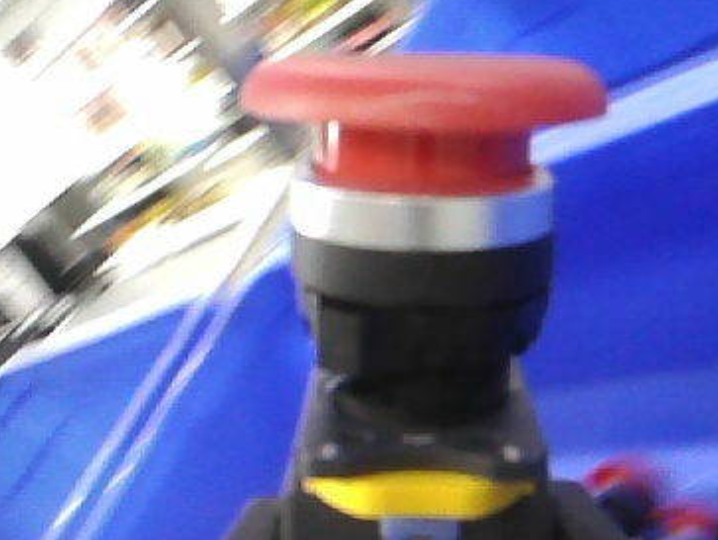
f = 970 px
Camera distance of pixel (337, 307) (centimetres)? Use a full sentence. Along the camera's viewing axis, pixel (337, 307) is 9.6 centimetres out.
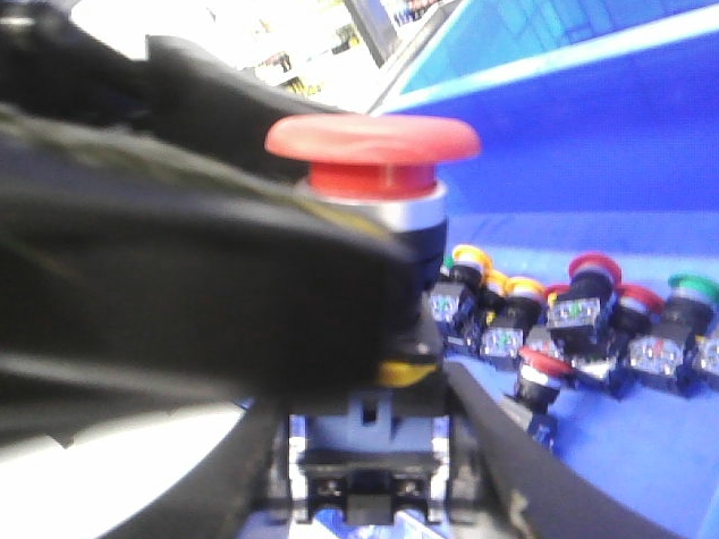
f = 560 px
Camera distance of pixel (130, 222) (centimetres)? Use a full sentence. Along the camera's viewing axis, pixel (130, 222) is 7.6 centimetres out.
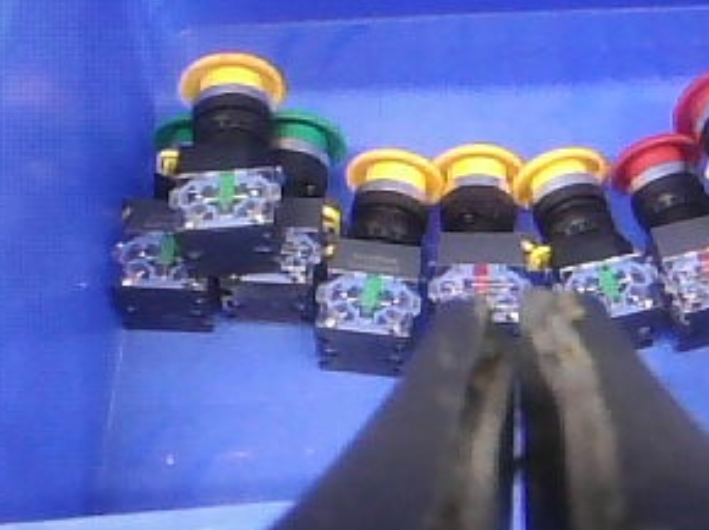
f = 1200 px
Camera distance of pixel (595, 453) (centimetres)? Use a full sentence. Along the camera's viewing axis, pixel (595, 453) is 8.9 centimetres out.
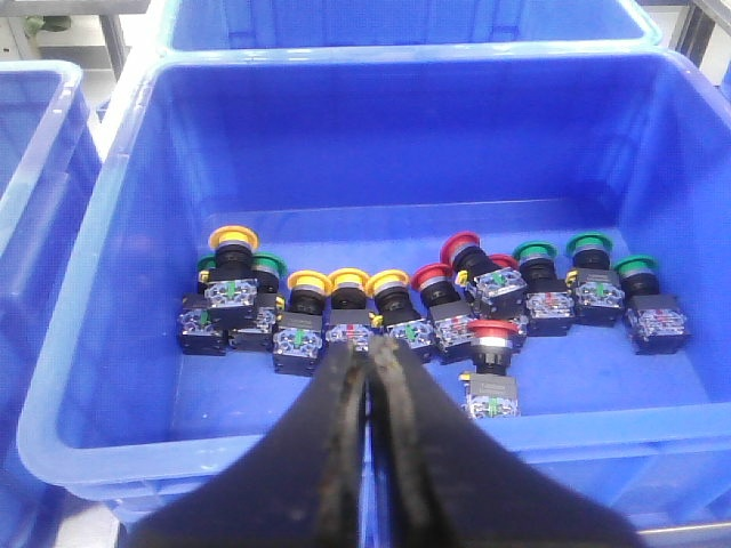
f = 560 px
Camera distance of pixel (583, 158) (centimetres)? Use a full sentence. Along the camera's viewing axis, pixel (583, 158) is 53.3 centimetres out.
